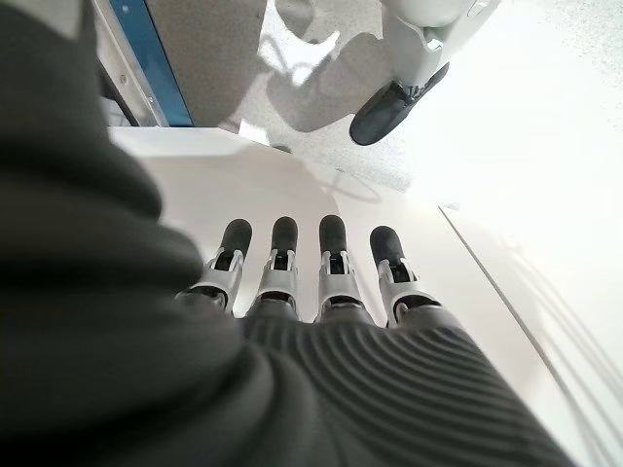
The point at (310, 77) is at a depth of 0.51 m.
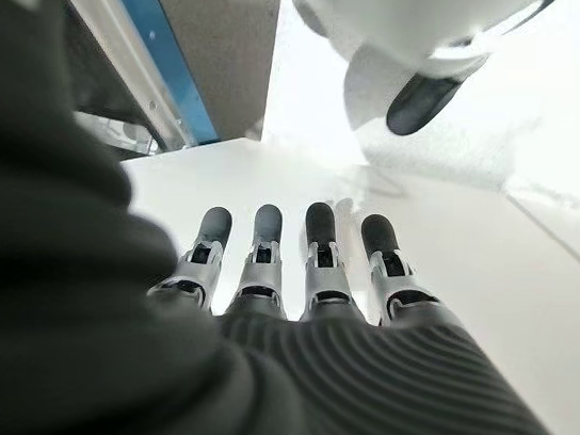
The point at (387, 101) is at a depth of 0.52 m.
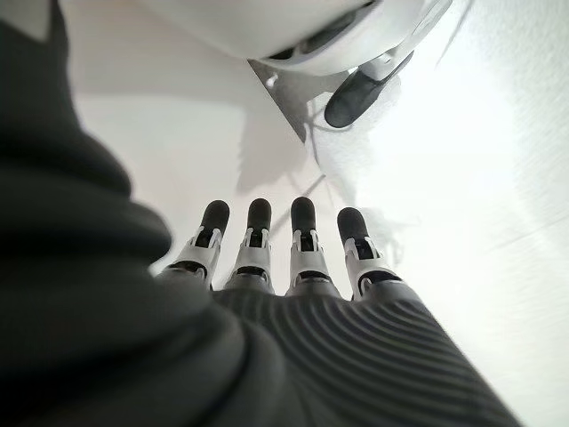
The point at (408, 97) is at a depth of 0.48 m.
